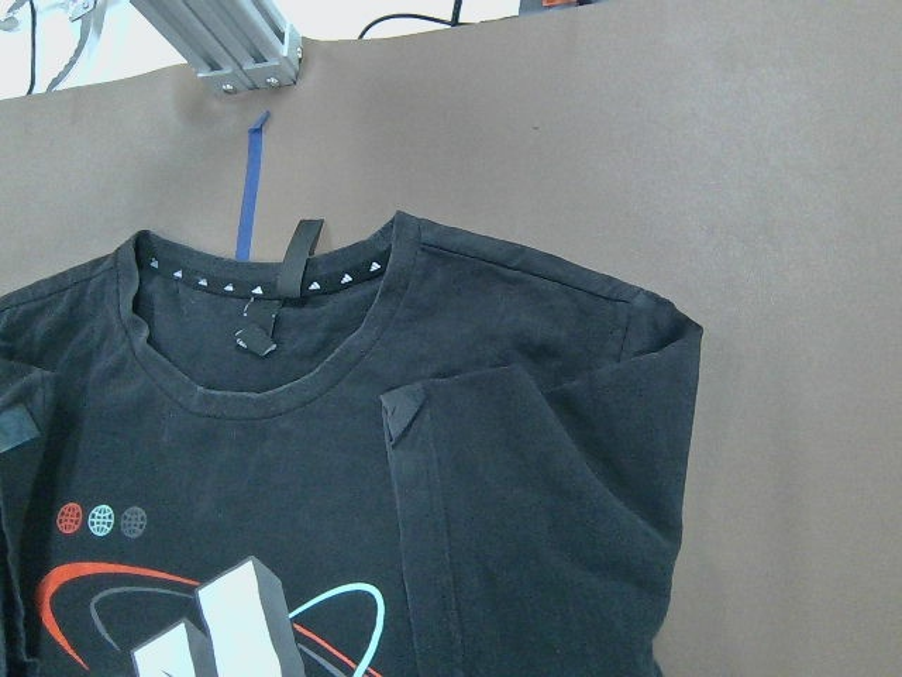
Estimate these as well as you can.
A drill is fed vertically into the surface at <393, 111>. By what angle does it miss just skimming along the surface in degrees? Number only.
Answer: 90
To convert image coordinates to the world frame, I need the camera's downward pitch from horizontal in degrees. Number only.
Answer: 69
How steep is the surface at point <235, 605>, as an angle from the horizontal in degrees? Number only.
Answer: 1
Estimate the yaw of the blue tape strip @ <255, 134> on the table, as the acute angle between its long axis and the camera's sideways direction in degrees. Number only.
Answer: 85
